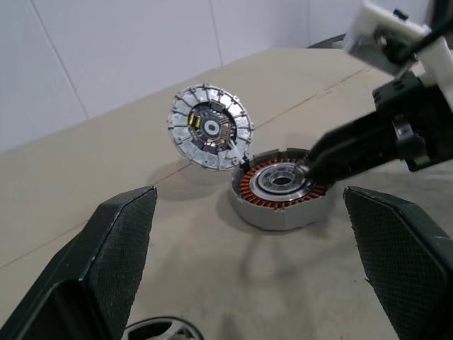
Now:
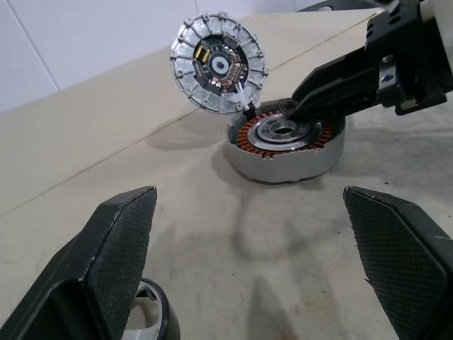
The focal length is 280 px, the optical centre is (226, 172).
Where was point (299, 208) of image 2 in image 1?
[308, 251]
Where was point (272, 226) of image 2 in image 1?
[280, 269]
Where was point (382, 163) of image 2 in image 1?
hidden
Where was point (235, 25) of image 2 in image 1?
moved
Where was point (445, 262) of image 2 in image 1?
on the gripper
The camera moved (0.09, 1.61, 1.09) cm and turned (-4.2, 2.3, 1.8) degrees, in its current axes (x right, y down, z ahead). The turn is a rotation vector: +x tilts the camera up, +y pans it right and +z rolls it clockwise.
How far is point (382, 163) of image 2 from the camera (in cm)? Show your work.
In image 1: hidden, so can't triangulate
Depth ~ 22.3 cm
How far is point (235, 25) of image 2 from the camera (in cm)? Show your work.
In image 1: it moved, so can't triangulate
Depth ~ 22.1 cm
